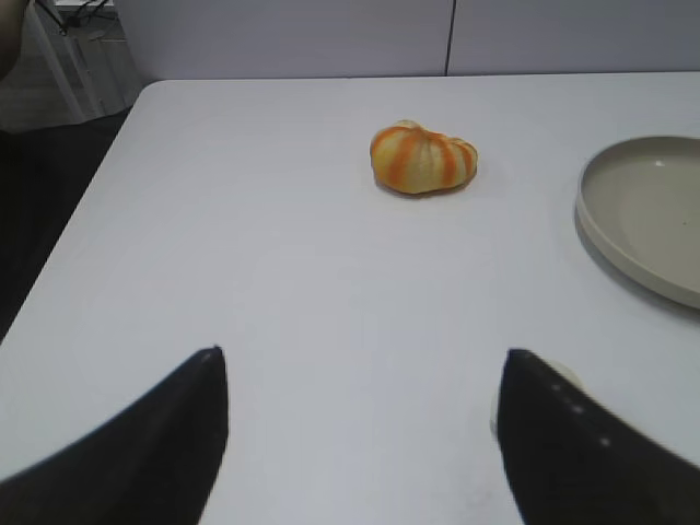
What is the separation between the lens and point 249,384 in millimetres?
399

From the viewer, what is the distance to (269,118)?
25.24 inches

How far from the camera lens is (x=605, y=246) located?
43.9cm

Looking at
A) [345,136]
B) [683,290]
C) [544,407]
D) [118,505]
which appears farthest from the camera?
[345,136]

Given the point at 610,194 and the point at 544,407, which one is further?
the point at 610,194

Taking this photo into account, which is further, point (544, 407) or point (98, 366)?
point (98, 366)

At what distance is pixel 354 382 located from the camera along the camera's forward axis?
39.6 centimetres

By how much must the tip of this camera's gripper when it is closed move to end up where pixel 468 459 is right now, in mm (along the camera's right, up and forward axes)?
(73, -107, 234)

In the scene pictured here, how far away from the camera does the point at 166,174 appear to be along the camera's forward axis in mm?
572

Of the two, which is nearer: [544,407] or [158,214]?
[544,407]

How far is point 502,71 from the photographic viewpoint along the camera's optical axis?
68.9 cm

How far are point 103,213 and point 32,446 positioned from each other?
234mm

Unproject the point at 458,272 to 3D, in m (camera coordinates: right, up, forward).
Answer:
(0.091, -0.022, 0.463)

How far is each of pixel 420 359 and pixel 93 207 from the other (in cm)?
35.6

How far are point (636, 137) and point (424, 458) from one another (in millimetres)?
382

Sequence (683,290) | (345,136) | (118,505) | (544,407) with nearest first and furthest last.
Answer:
1. (118,505)
2. (544,407)
3. (683,290)
4. (345,136)

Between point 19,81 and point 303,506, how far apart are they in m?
2.198

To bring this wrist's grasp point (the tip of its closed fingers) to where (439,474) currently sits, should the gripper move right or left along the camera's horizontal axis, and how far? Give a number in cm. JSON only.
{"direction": "right", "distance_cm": 5.3}

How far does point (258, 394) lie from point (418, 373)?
0.388 ft

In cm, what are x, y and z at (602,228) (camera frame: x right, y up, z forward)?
(22.0, 1.7, 47.9)

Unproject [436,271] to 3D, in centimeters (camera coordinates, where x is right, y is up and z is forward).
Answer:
(7.2, -2.1, 46.4)

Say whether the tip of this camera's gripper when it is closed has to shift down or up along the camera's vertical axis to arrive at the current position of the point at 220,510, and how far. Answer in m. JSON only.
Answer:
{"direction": "down", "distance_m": 0.131}

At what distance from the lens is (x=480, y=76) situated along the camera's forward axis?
0.689 meters

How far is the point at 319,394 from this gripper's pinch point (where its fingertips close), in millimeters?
282

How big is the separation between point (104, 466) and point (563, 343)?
0.392 meters

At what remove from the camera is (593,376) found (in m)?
0.391

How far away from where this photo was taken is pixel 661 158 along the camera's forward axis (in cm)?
54.1
